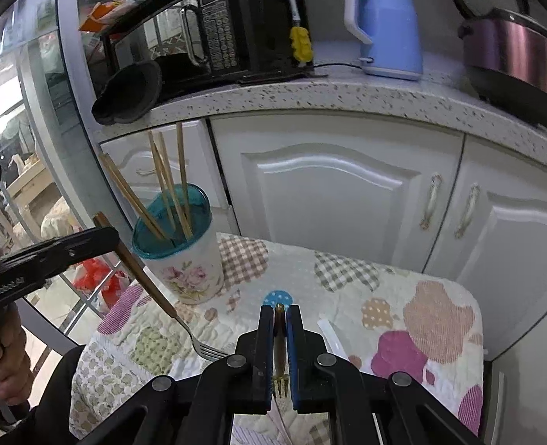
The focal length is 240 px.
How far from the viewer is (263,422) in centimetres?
19.3

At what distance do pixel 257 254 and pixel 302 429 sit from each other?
0.273 metres

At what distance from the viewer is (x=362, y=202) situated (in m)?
0.403

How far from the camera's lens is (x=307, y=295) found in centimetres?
32.4

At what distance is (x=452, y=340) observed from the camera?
0.223m

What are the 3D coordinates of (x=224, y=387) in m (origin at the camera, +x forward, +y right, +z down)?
(0.060, -0.015, 0.050)

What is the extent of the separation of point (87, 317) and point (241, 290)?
0.793 m

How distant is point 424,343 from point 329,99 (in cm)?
34.7

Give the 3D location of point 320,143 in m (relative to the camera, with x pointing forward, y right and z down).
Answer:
(0.372, 0.075, -0.128)

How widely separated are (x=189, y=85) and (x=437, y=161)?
0.541 m

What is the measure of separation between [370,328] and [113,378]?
37.1 centimetres

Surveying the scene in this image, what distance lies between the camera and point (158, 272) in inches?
10.96

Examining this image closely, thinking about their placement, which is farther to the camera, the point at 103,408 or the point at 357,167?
the point at 357,167

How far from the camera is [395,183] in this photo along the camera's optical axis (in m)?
0.353

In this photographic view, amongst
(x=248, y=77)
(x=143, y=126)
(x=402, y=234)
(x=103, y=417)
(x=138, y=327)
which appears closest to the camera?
(x=103, y=417)

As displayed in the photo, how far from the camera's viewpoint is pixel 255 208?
1.721 feet

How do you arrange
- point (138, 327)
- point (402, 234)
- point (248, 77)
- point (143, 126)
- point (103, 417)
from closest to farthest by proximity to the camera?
point (103, 417)
point (138, 327)
point (248, 77)
point (402, 234)
point (143, 126)

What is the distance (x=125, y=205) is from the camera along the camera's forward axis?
29.37 inches

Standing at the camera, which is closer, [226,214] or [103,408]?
[103,408]

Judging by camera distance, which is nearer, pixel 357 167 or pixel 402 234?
pixel 357 167

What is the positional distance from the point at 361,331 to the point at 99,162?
856mm

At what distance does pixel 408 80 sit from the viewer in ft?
1.326

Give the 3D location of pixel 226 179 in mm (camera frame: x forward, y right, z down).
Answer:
(508, -99, -93)
